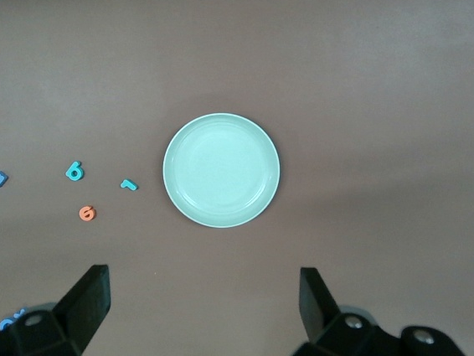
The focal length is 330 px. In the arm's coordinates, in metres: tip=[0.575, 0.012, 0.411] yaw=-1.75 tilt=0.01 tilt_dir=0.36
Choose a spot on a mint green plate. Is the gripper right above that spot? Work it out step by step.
Mint green plate: pixel (222, 159)
Where the gripper would land: (222, 165)
Gap right in the image: about 0.000 m
Gap up in the image: about 0.010 m
Image right, in the arm's axes = (cos(yaw), sin(yaw)) = (cos(-1.75), sin(-1.75)) = (-0.178, -0.984)
Image up, in the arm's axes = (-sin(yaw), cos(yaw)) = (0.984, -0.178)
Move = gap right * image right + gap up * image up = 0.000 * (-0.178, -0.984) + 0.010 * (0.984, -0.178) = (0.010, -0.002) m
Goal = tip + move = (0.575, 0.012) + (0.010, -0.002) = (0.585, 0.010) m
Length of the move = sqrt(0.010^2 + (-0.002)^2) = 0.010 m
Lined up (within 0.02 m)? 0.010 < 0.02, so yes
